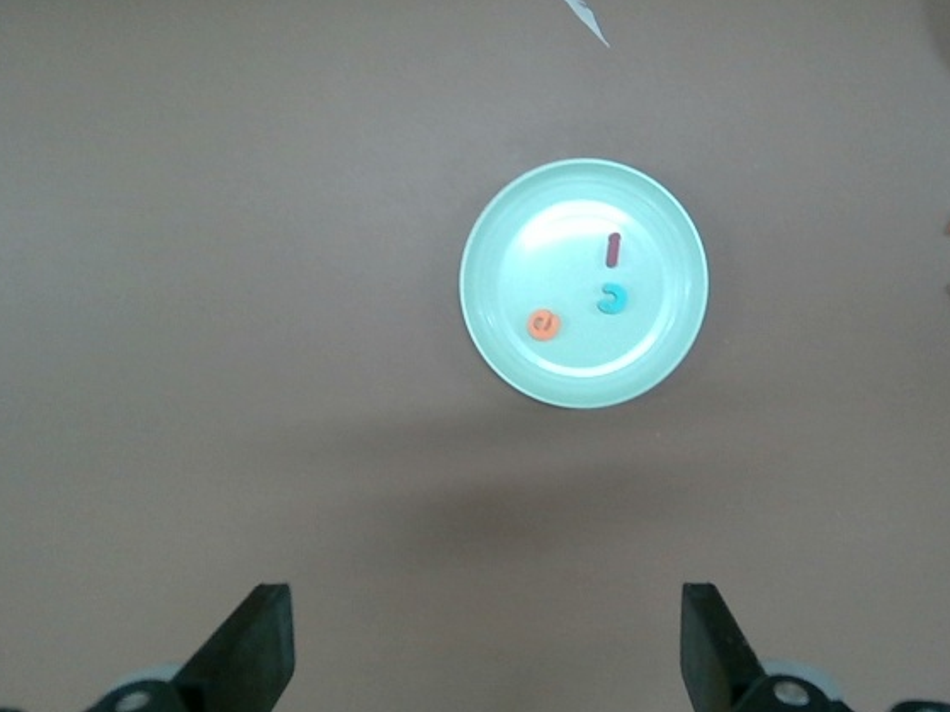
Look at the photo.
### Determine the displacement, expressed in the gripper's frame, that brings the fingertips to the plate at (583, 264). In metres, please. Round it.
0.05m right, 0.10m up and 0.39m forward

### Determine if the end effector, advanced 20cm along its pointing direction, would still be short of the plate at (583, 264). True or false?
true

